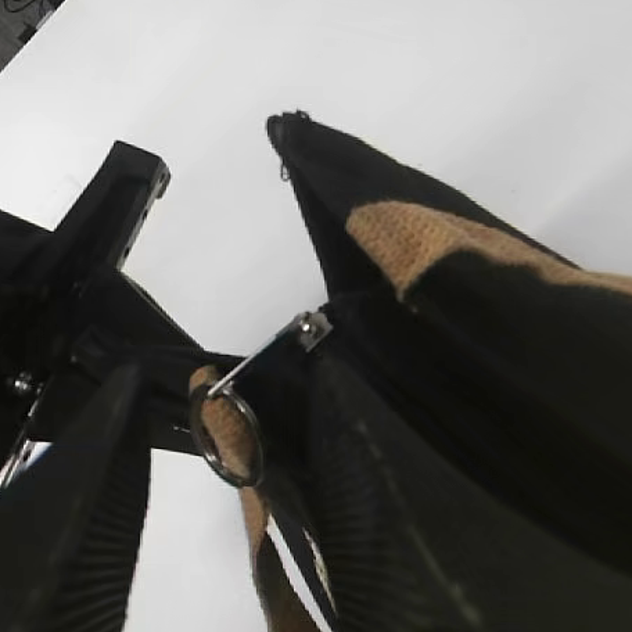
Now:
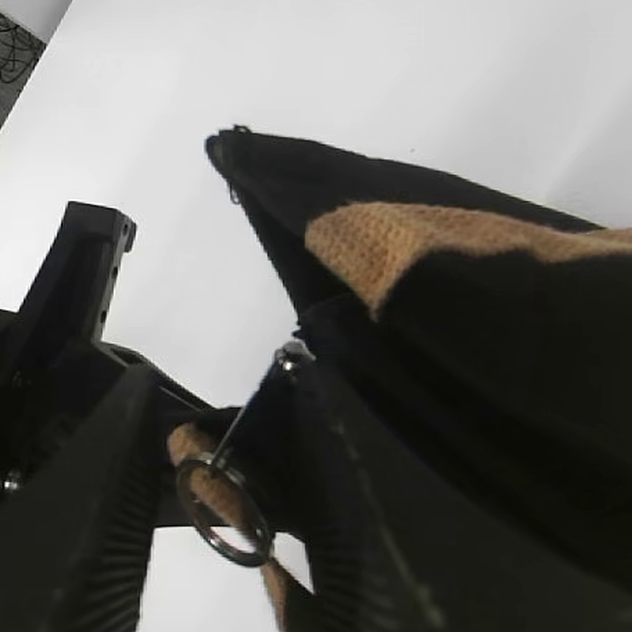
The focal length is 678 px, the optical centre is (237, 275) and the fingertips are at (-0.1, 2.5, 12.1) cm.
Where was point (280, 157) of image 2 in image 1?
[331, 147]
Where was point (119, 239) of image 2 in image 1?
[156, 185]
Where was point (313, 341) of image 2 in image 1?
[334, 319]
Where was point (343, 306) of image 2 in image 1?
[365, 300]
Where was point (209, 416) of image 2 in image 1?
[209, 358]
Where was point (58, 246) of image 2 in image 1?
[100, 179]
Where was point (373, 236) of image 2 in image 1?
[410, 229]
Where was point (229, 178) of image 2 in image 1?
[284, 156]
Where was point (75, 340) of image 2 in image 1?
[102, 269]
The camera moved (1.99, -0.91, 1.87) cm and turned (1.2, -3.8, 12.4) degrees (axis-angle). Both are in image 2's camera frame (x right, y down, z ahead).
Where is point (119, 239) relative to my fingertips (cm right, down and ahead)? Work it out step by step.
In image 1: (156, 185)
Lens distortion: small
With the camera's turn undone = (156, 185) rotated by (-1.2, 3.8, -12.4) degrees = (185, 214)
Parallax in x = 185 − 119 = 66 px
Pixels from centre = 185 − 237 = -52 px
Depth = (focal length × move right − pixels from centre × move ahead) ÷ parallax = (678 × 1.99 − (-52) × 1.87) ÷ 66 = (1349.22 − (-97.24)) ÷ 66 = 1446.46 ÷ 66 = 21.9 cm
Right of the camera = (x − centre x) × depth ÷ focal length = (119 − 237) × 21.9 ÷ 678 = -3.8 cm
Down from the camera = (y − centre y) × depth ÷ focal length = (239 − 275) × 21.9 ÷ 678 = -1.2 cm
From the fingertips = (right, down, depth) − fingertips = (-3.8, -1.2, 21.9) − (-0.1, 2.5, 12.1) = (-3.7, -3.7, 9.8) cm
Is that point where the fingertips would close? no
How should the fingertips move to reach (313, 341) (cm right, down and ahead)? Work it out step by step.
In image 1: (334, 319)
Lens distortion: small
With the camera's turn undone = (334, 319) rotated by (-1.2, 3.8, -12.4) degrees = (389, 307)
Parallax in x = 389 − 313 = 76 px
Pixels from centre = 389 − 237 = 152 px
Depth = (focal length × move right − pixels from centre × move ahead) ÷ parallax = (678 × 1.99 − 152 × 1.87) ÷ 76 = (1349.22 − 284.24) ÷ 76 = 1064.98 ÷ 76 = 14.0 cm
Right of the camera = (x − centre x) × depth ÷ focal length = (313 − 237) × 14.0 ÷ 678 = 1.6 cm
Down from the camera = (y − centre y) × depth ÷ focal length = (341 − 275) × 14.0 ÷ 678 = 1.4 cm
From the fingertips = (right, down, depth) − fingertips = (1.6, 1.4, 14.0) − (-0.1, 2.5, 12.1) = (1.7, -1.1, 1.9) cm
Is that point where the fingertips would close? no
